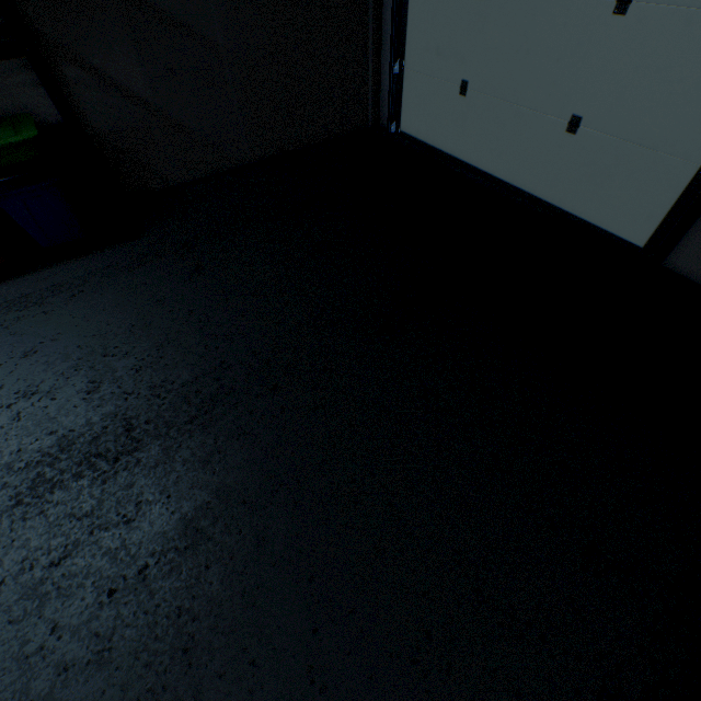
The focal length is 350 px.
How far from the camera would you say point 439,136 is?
115 inches

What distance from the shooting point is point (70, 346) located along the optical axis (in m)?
1.80

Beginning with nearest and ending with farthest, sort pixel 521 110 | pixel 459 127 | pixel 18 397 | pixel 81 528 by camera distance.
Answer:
pixel 81 528 < pixel 18 397 < pixel 521 110 < pixel 459 127

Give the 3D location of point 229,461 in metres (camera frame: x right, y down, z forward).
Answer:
(-0.48, 0.44, 1.38)

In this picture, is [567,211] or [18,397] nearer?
[18,397]

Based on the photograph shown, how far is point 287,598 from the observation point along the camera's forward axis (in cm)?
110

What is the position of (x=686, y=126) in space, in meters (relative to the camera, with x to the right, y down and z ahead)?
(1.60, -1.07, 1.67)

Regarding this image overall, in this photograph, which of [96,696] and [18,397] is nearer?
[96,696]

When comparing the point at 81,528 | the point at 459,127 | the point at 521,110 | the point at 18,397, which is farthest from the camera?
the point at 459,127

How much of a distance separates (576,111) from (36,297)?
10.9ft

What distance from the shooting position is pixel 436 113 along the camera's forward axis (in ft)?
9.32

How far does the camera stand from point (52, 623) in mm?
1081

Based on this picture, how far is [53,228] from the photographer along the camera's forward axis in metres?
2.14

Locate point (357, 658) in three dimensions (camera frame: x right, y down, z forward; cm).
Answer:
(2, 88, 100)

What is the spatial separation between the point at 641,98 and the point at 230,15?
2560 millimetres

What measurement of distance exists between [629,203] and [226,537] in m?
2.63

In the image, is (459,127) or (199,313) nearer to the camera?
(199,313)

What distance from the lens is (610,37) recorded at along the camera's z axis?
5.75ft

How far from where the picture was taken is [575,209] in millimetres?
2266

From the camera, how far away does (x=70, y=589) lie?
113 centimetres

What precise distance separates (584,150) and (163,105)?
280 cm

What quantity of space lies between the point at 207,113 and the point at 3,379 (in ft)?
7.37

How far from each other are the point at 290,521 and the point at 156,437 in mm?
684
